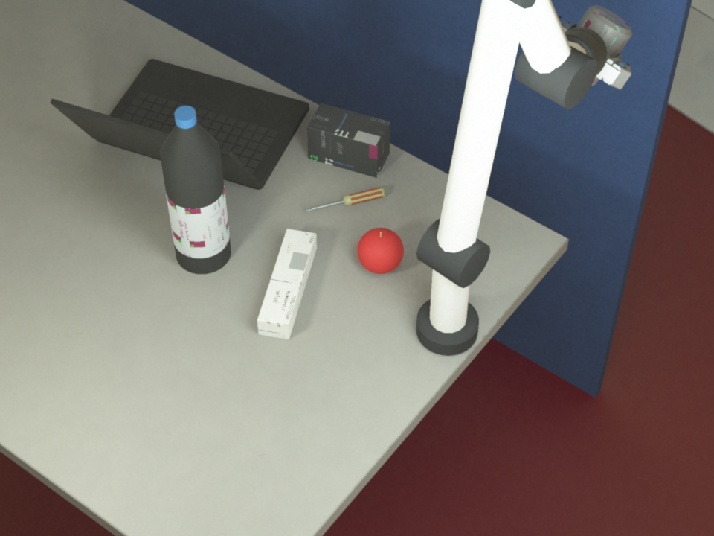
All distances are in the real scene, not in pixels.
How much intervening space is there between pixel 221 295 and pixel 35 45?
680 millimetres

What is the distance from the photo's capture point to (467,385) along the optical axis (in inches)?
118.60

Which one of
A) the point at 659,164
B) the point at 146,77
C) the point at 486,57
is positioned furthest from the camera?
the point at 659,164

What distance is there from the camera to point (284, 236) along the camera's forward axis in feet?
7.347

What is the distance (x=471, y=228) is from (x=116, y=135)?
0.669 m

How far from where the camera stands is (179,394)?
209.6 cm

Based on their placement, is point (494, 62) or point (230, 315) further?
point (230, 315)

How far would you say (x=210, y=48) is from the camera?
8.418 feet

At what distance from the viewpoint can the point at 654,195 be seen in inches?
131.90

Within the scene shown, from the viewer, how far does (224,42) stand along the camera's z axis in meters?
3.002

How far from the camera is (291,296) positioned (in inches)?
85.17

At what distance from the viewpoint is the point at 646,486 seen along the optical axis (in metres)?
2.858

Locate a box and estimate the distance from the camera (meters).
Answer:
(348, 140), 2.322 meters

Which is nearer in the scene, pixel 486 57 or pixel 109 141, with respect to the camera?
pixel 486 57

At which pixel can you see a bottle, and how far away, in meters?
[195, 195], 2.095 meters

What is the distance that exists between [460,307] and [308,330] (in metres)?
0.245

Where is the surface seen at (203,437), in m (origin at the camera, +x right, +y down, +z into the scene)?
(-0.221, 0.243, 2.050)

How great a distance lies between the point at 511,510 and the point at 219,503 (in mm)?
990

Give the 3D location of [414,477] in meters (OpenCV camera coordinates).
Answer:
(0.116, 0.422, 2.872)
